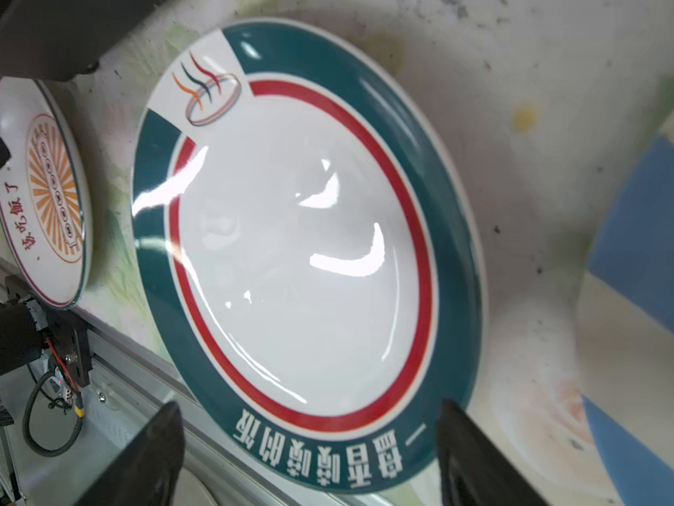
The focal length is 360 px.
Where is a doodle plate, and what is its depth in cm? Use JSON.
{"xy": [306, 237], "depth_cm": 16.3}
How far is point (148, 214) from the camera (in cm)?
21.2
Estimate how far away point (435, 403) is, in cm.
13.3
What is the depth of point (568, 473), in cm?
12.8
